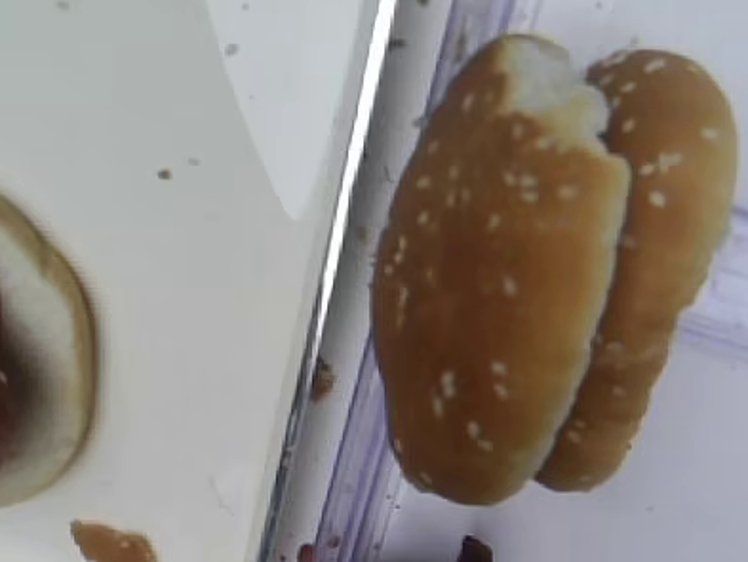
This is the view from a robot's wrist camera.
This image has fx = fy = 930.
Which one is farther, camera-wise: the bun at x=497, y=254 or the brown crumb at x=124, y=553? the brown crumb
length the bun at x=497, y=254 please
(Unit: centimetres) approximately 7.8 cm
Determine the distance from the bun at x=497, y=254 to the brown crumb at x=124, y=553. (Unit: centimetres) approximately 18.4 cm
